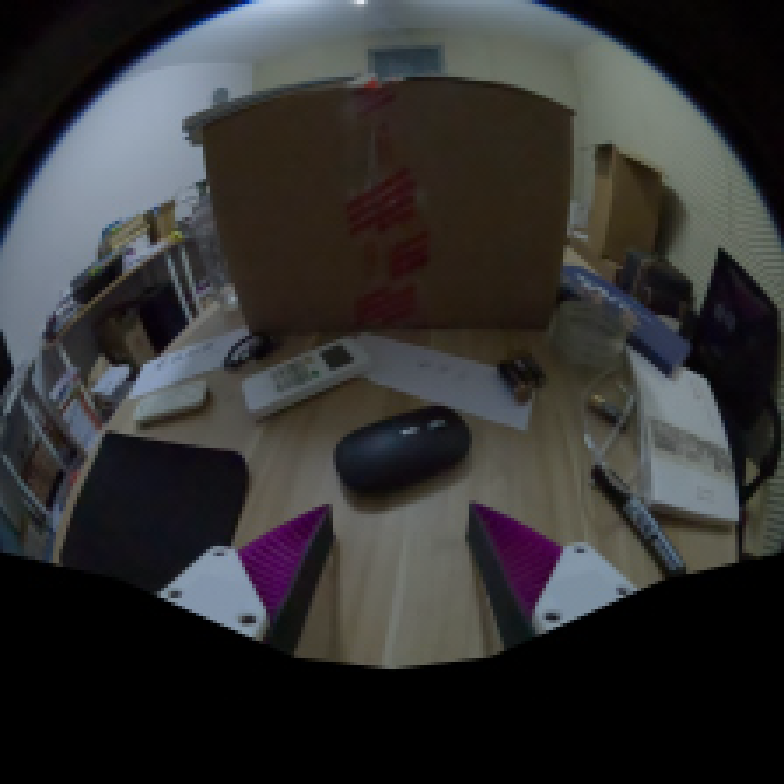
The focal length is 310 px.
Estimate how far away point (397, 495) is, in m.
0.21
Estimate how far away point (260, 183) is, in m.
0.24
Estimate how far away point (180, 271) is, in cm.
185.3
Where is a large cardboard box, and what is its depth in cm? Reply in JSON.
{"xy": [411, 201], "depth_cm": 26.0}
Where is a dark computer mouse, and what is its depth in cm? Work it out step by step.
Position in the image: (404, 449)
Edges: (338, 472), (467, 429)
Size in the image = sqrt((467 - 338)^2 + (472 - 429)^2) = 136 px
Physical size: about 9.9 cm
Depth = focal length * physical size / size in the image = 310 * 9.9 / 136 = 22.6 cm
